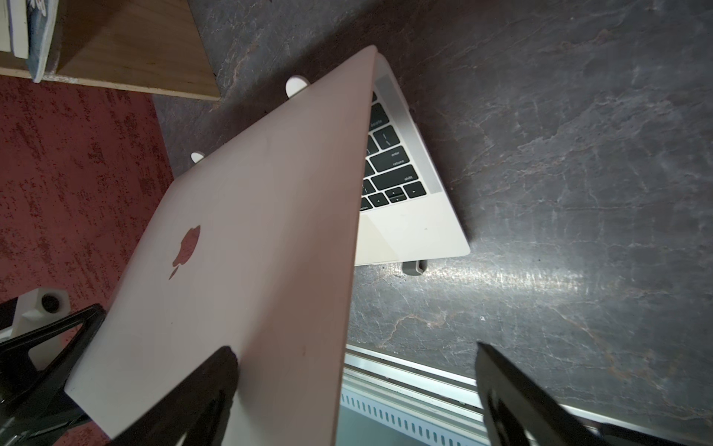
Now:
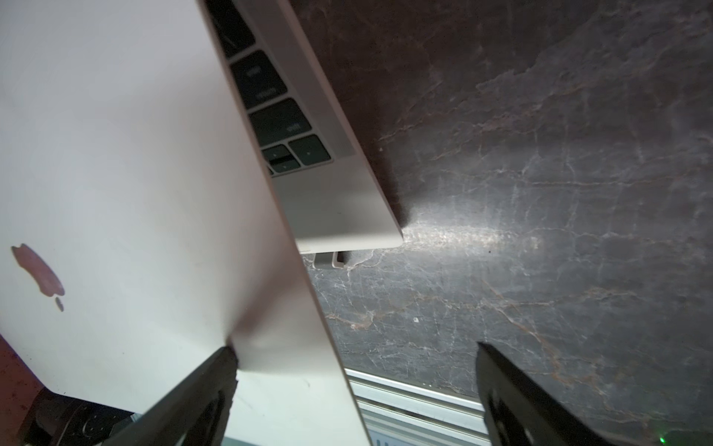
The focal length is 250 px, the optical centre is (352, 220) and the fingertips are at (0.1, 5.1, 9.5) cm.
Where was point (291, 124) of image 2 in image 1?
[407, 176]
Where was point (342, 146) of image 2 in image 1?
[434, 187]
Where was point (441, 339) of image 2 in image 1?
[505, 336]
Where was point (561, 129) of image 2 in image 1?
[582, 172]
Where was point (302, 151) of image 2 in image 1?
[410, 190]
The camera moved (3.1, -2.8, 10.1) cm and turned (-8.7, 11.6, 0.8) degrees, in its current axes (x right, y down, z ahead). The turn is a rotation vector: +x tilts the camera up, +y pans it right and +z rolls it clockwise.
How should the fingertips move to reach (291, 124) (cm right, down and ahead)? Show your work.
Match in image 1: (407, 176)
Lens distortion: small
With the camera's turn undone = (407, 176) rotated by (8.7, -11.6, -0.8) degrees = (356, 136)
Disparity in x = 356 - 291 = 65 px
Pixels from centre = 356 - 352 = 4 px
Depth = (focal length * move right - pixels from centre * move ahead) / disparity = (250 * 3.1 - 4 * 10.1) / 65 = (775 - 40.4) / 65 = 734.6 / 65 = 11.3 cm
Right of the camera ~ -2.7 cm
Down from the camera ~ -4.0 cm
From the fingertips = (right, down, depth) - fingertips = (-2.7, -4.0, 11.3) - (0.1, 5.1, 9.5) = (-2.8, -9.1, 1.8) cm
Is that point where the fingertips would close? no
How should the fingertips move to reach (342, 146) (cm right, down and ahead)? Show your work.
Match in image 1: (434, 187)
Lens distortion: small
With the camera's turn undone = (434, 187) rotated by (8.7, -11.6, -0.8) degrees = (382, 149)
Disparity in x = 382 - 342 = 40 px
Pixels from centre = 382 - 352 = 30 px
Depth = (focal length * move right - pixels from centre * move ahead) / disparity = (250 * 3.1 - 30 * 10.1) / 40 = (775 - 303) / 40 = 472 / 40 = 11.8 cm
Right of the camera ~ -0.5 cm
Down from the camera ~ -3.2 cm
From the fingertips = (right, down, depth) - fingertips = (-0.5, -3.2, 11.8) - (0.1, 5.1, 9.5) = (-0.6, -8.3, 2.3) cm
Is that point where the fingertips would close? no
